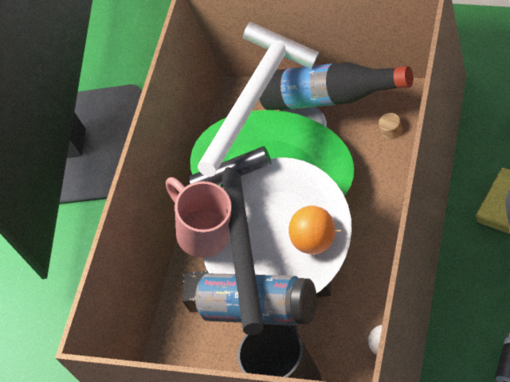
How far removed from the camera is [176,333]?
156.8 cm

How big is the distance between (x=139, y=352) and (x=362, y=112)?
0.494m

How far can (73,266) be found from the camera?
168.4 cm

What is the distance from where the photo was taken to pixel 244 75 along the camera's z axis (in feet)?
5.860

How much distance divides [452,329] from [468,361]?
0.052 m

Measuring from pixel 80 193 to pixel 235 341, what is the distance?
0.383m

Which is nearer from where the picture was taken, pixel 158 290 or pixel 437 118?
pixel 437 118

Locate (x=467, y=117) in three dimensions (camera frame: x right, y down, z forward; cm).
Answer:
(31.4, -10.9, 163.3)

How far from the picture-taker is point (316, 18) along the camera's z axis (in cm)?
162.2

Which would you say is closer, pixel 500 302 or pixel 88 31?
pixel 500 302

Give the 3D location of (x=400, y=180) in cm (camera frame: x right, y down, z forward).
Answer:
(21.1, -1.6, 160.3)

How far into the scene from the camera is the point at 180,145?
1.652 m

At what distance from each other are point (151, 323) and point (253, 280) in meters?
0.285

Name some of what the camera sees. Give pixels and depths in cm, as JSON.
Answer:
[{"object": "monitor", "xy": [52, 123], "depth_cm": 166.7}, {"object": "hammer", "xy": [240, 231], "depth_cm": 140.2}]

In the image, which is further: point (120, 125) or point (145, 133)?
point (120, 125)

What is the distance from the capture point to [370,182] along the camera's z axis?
1.615m

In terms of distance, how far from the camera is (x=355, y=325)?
1.500 m

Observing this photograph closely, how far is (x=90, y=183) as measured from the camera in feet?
5.738
